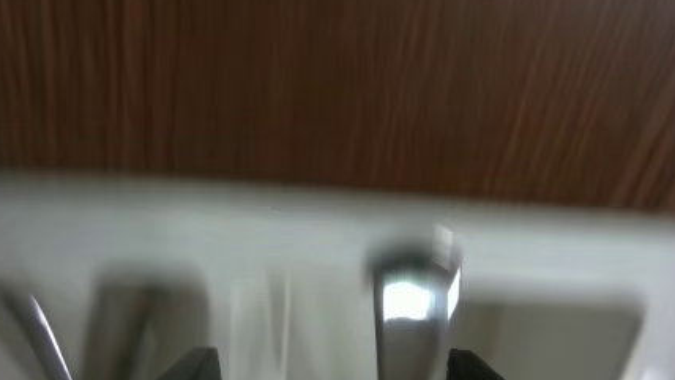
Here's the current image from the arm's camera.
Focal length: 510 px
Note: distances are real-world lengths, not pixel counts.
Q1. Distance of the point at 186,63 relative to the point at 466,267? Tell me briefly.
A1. 0.090 m or so.

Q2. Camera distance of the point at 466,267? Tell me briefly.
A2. The camera is 0.113 m from the point at 466,267.

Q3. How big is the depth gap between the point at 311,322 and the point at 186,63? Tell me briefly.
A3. 0.034 m, approximately.

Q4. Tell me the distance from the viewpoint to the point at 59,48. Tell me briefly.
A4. That's 0.135 m.

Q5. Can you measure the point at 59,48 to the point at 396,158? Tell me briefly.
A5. I get 0.099 m.

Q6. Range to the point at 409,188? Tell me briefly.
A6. It's 0.158 m away.

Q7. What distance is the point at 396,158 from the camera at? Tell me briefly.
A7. About 0.154 m from the camera.

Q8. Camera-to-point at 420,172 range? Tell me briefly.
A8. Estimated at 0.156 m.

